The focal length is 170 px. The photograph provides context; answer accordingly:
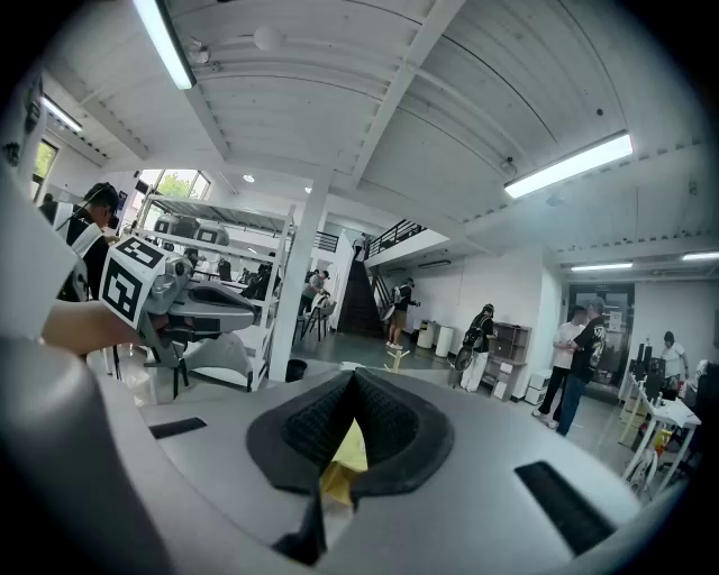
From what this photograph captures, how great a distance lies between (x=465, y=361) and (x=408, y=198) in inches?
113.32

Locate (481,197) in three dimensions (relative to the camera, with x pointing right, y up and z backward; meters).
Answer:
(1.659, 1.183, -1.861)

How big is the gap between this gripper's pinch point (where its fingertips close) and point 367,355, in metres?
2.998

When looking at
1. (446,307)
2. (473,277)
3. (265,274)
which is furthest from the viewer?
(446,307)

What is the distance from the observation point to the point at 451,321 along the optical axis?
3.910 meters

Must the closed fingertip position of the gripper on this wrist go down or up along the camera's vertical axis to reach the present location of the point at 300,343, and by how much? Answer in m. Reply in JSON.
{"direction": "down", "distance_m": 0.946}

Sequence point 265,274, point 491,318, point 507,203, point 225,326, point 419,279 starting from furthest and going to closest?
point 419,279 → point 491,318 → point 507,203 → point 265,274 → point 225,326

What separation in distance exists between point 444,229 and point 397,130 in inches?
71.39

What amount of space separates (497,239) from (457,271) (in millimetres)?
1410

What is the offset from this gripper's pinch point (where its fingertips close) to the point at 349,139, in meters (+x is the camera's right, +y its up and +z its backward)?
(-0.092, 1.639, -1.425)

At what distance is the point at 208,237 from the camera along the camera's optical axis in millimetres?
1423

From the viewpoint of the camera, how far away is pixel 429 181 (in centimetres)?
192.0

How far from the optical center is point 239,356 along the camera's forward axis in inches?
38.31

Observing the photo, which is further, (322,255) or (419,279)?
(322,255)

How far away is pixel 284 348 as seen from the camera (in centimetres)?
191.6

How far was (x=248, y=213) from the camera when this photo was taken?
58.26 inches

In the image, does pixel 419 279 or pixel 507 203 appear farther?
pixel 419 279

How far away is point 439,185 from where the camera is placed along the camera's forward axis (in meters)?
1.943

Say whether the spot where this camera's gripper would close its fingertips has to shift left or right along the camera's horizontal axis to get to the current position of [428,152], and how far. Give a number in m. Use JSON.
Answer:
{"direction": "right", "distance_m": 0.747}

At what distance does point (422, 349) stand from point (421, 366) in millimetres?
1247

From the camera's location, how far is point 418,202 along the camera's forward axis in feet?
8.090

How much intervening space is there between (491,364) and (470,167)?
3204 millimetres

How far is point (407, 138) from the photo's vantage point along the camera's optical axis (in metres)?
1.363

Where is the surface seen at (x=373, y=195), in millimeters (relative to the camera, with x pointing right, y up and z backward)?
(211, 1283, -2299)

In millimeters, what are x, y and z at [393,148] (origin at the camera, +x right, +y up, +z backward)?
(379, 1478, -1544)

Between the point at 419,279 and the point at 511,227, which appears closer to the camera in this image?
the point at 511,227

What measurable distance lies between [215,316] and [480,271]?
4355 millimetres
